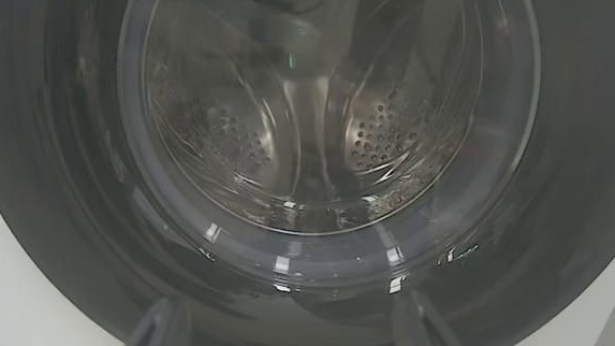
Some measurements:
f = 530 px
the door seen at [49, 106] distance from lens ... 0.356 m.
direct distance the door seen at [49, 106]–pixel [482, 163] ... 0.325 m.
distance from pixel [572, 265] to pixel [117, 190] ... 0.349 m.
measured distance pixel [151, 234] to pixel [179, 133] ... 0.081 m.
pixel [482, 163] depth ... 0.436 m.
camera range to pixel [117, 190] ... 0.388 m.
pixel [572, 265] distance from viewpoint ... 0.400 m.
